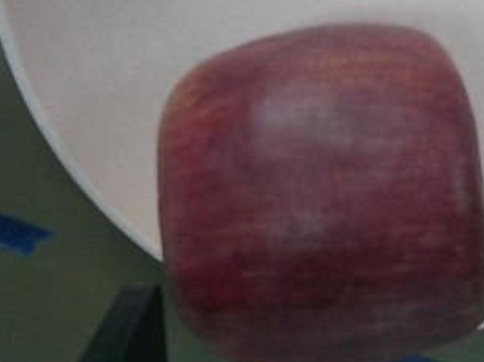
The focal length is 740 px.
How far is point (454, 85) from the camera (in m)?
0.147
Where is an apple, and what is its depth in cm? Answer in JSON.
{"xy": [322, 200], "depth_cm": 13.7}
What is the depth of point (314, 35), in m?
0.152
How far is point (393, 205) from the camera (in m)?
0.136
